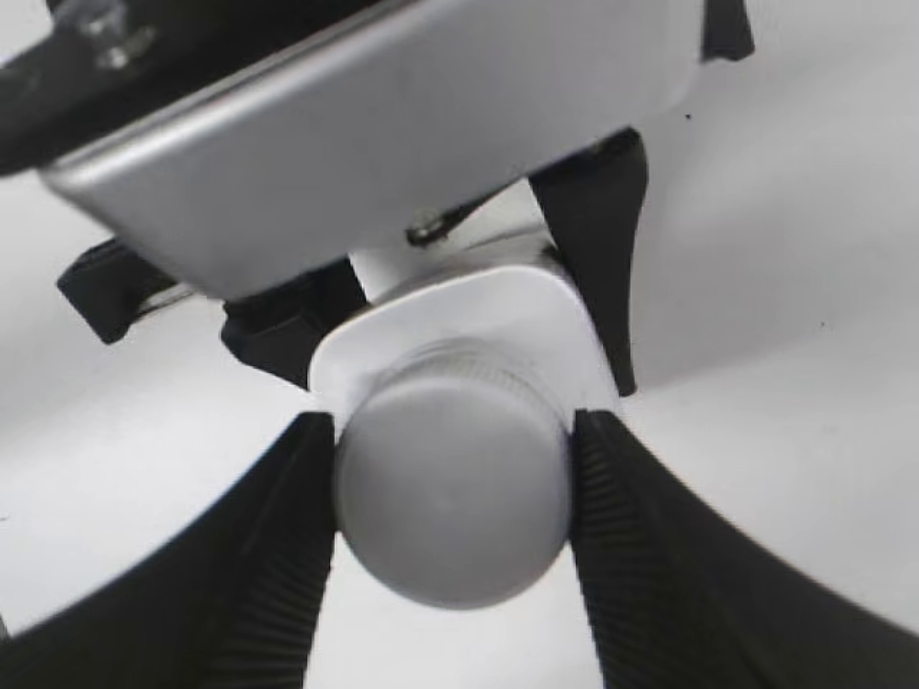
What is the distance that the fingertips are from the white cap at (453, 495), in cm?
2.1
